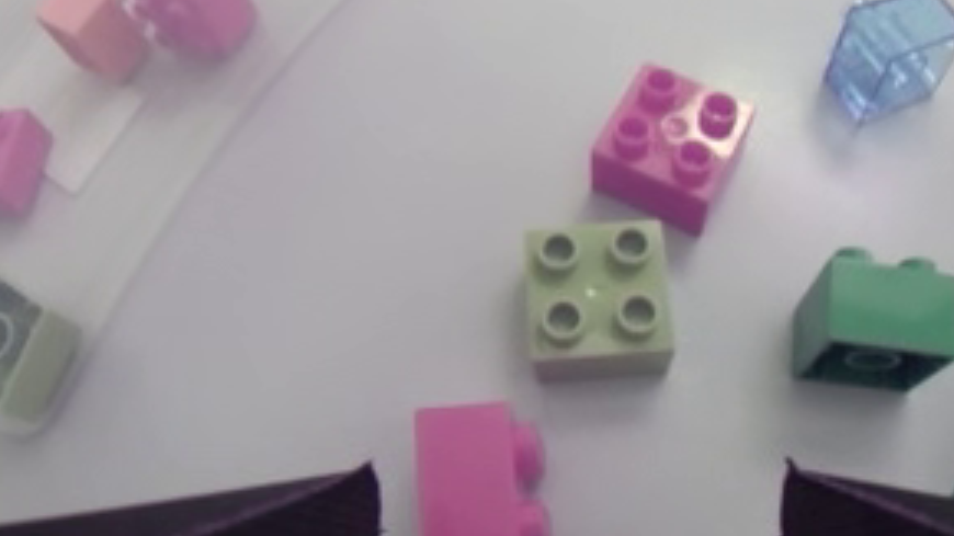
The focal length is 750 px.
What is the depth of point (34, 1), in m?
0.240
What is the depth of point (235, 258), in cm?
19.1
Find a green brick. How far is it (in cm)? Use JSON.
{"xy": [876, 320], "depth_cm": 14.7}
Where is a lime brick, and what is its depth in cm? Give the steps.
Position in the image: (597, 264)
Edges: (592, 224), (602, 371)
Span in pixels = sqrt((602 - 592)^2 + (371 - 224)^2) = 147 px
True span: about 3.4 cm
Depth = focal length * true span / span in pixels = 750 * 3.4 / 147 = 17.3 cm
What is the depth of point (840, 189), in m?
0.194
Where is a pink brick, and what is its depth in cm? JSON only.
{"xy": [481, 448], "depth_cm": 14.1}
